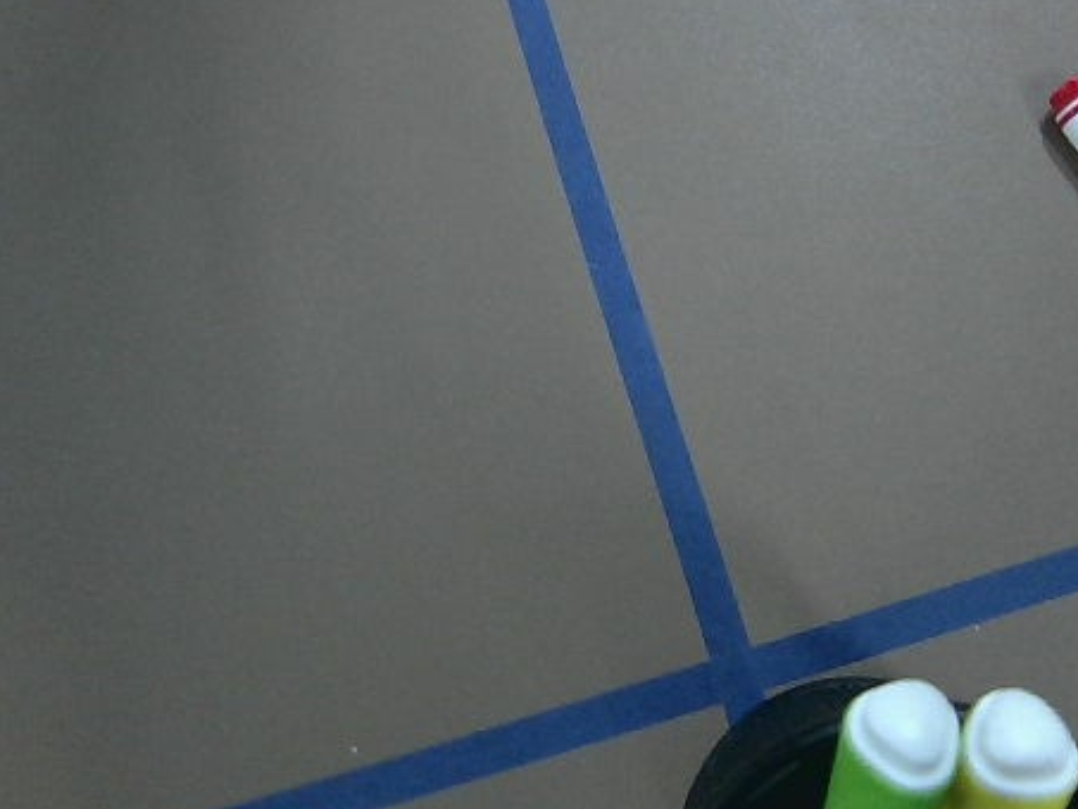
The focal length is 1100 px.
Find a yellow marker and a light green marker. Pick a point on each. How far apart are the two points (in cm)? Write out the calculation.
Yellow marker: at (1014, 788), depth ≈ 14.6 cm
Light green marker: at (884, 788), depth ≈ 14.9 cm
Offset across the image ≈ 1.7 cm
Depth offset = 14.9 − 14.6 = 0.3 cm
Straight-line distance = √(offset across the image² + depth offset²) = √(1.7² + 0.3²) = 1.7 cm
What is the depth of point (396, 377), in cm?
27.6
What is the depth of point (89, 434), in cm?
27.6
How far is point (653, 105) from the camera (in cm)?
29.3
